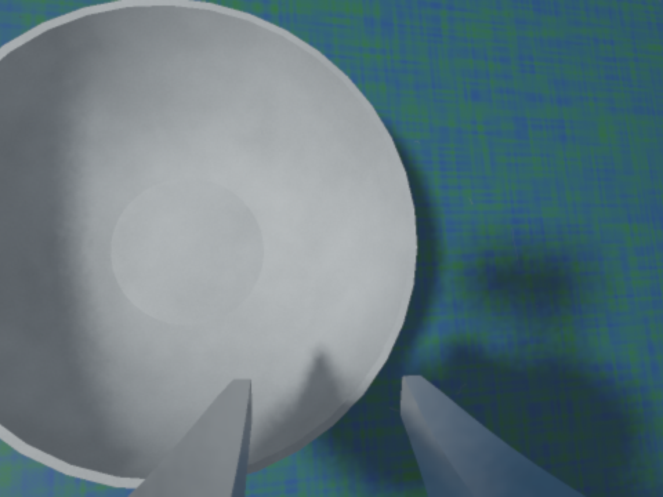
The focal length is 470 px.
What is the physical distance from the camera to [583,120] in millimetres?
310

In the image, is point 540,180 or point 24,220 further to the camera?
point 540,180

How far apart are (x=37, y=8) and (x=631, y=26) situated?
371 mm

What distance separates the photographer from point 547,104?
0.997ft

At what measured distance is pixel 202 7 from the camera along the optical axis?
7.03 inches

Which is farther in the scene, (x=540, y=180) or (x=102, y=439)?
(x=540, y=180)

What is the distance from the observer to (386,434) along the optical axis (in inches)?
9.50

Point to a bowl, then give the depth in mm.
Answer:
(155, 236), 219 mm

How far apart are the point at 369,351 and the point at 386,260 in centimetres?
4.0

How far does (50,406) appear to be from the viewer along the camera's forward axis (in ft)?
0.530

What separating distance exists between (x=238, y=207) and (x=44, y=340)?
0.103 metres

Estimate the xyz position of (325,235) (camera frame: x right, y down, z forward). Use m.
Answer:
(-0.003, -0.006, 0.226)

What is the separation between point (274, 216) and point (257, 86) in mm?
63

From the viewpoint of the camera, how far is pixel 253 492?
218mm

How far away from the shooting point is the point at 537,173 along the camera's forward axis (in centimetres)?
29.3

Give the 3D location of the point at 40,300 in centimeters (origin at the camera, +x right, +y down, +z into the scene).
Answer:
(-12.1, 2.1, 18.6)

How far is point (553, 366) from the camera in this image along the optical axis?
276 mm
